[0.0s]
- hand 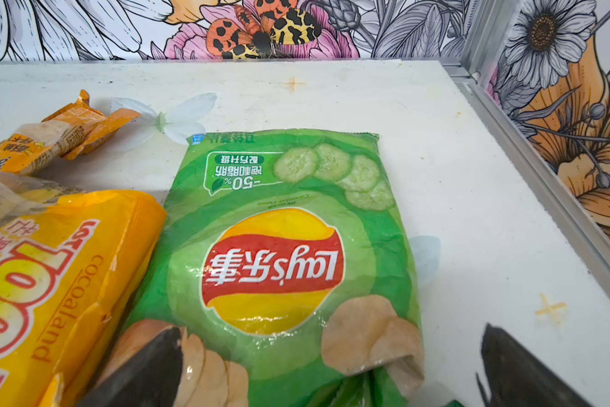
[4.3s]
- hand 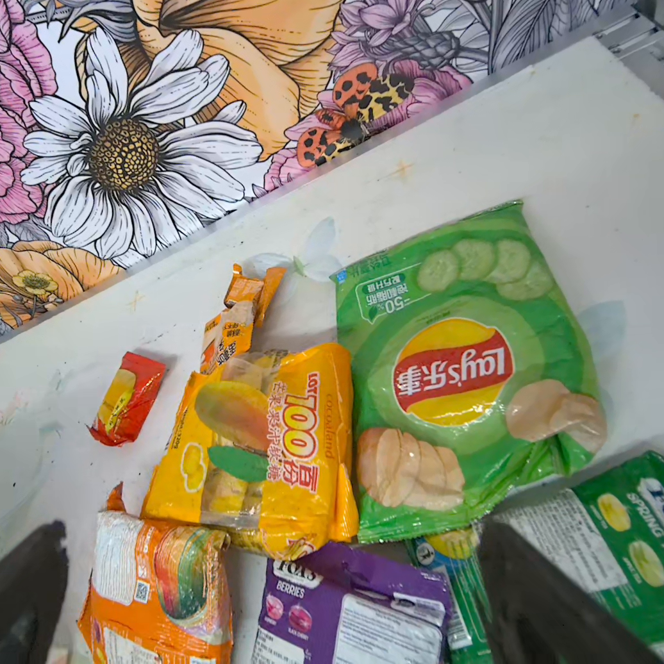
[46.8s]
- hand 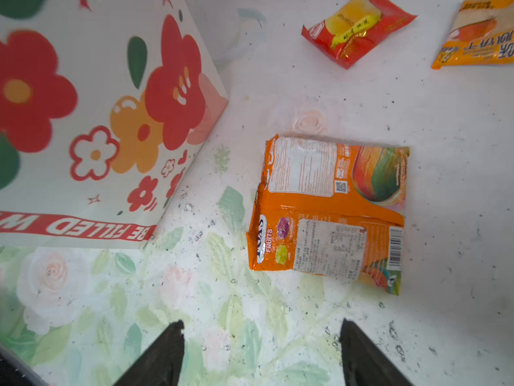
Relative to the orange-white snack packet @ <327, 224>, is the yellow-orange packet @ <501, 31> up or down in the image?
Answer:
Up.
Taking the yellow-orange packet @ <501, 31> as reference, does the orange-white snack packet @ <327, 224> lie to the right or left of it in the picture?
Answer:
Left.
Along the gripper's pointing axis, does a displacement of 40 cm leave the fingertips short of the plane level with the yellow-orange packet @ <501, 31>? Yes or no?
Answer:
No.
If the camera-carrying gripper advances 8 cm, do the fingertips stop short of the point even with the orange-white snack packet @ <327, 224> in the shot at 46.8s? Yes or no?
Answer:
Yes.
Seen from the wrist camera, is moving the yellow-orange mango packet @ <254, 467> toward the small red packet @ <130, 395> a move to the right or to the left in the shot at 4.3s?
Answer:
Left.
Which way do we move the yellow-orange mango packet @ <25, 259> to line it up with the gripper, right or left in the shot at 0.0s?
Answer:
Right.
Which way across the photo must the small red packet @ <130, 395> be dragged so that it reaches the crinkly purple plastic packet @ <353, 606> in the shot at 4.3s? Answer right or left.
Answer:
Right.
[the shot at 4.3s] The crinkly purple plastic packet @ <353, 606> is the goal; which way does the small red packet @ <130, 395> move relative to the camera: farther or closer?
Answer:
Closer.
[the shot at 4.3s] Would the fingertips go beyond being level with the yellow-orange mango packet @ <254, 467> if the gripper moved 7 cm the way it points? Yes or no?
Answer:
No.
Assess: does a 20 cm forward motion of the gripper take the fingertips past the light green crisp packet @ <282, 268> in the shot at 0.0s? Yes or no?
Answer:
Yes.
